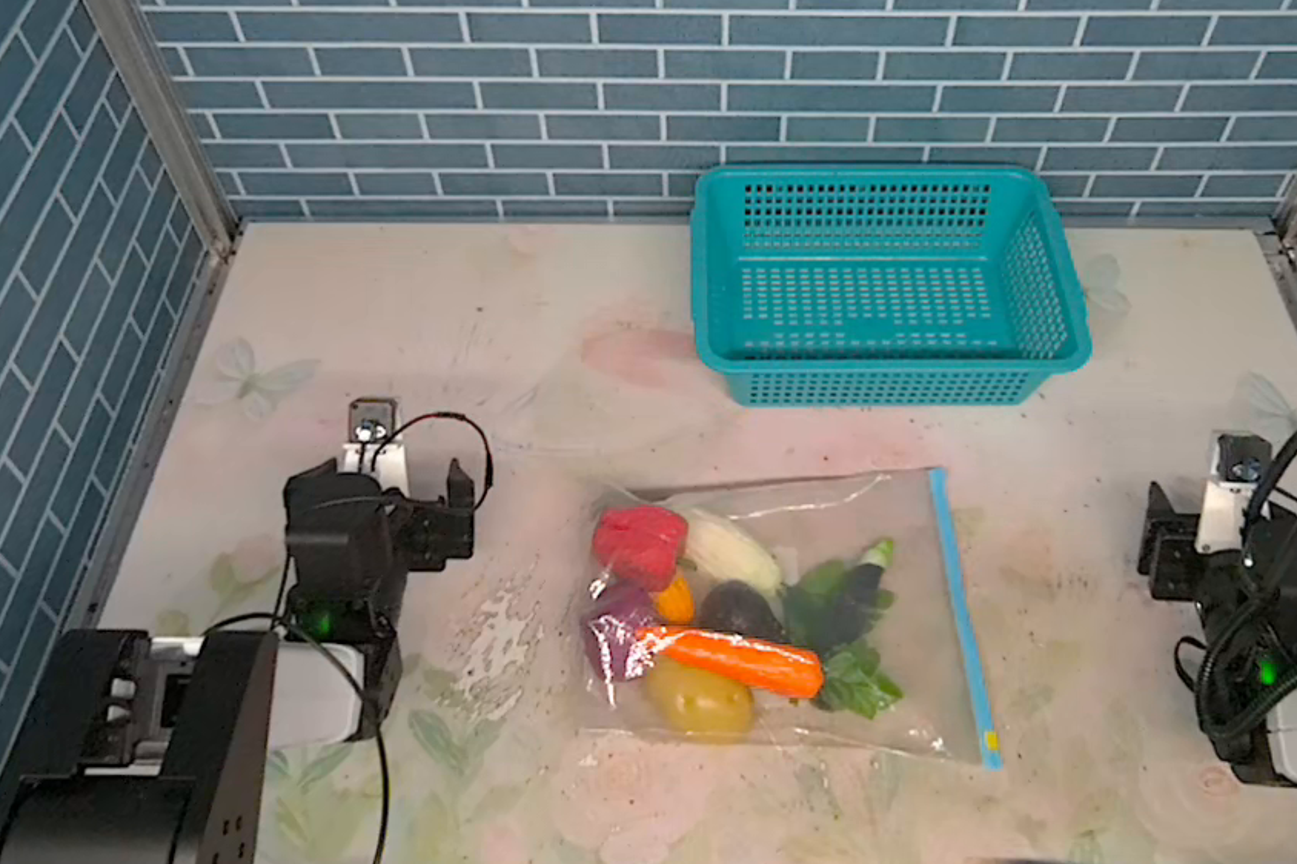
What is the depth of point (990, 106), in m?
1.155
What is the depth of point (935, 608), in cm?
95.1
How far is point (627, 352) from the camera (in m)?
1.134
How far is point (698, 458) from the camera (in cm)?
104.4
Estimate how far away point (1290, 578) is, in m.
0.708
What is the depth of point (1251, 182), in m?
1.236
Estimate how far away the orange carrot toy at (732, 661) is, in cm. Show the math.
Endpoints: (637, 640), (826, 682)
True size ≈ 14.5 cm
Apparent size = sqrt((826 - 637)^2 + (682 - 640)^2) = 194 px
Focal length ≈ 1130 px
Depth = focal length * true size / apparent size = 1130 * 14.5 / 194 = 84.5 cm
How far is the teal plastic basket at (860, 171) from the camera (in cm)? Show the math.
Endpoints: (690, 180), (1031, 162)
True size ≈ 34.3 cm
Apparent size = sqrt((1031 - 690)^2 + (180 - 162)^2) = 341 px
Depth = focal length * true size / apparent size = 1130 * 34.3 / 341 = 113.7 cm
